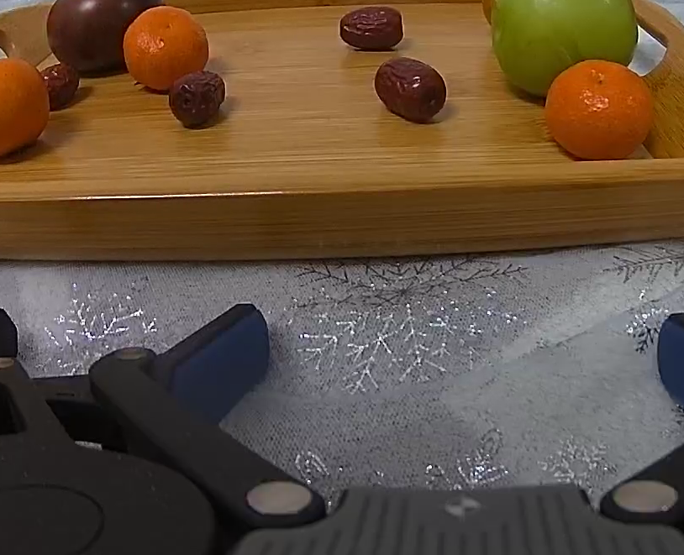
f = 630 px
Let me know the depth of the apple at [563, 24]. Answer in mm. Tell me briefly. Answer: The depth at the apple at [563, 24] is 203 mm.
Estimate depth: the tray at [304, 212]. Answer in mm. Use a full sentence. Answer: Looking through the camera, the tray at [304, 212] is about 169 mm away.
Would you say the plum at [97, 13] lies more than 610 mm from where the camera is? Write 1 for yes and 0 for no. Answer: 0
How far off is the point at [513, 182] from whoever took this picture? Answer in mm. Use a full sentence. Answer: From the lens, the point at [513, 182] is about 160 mm away.
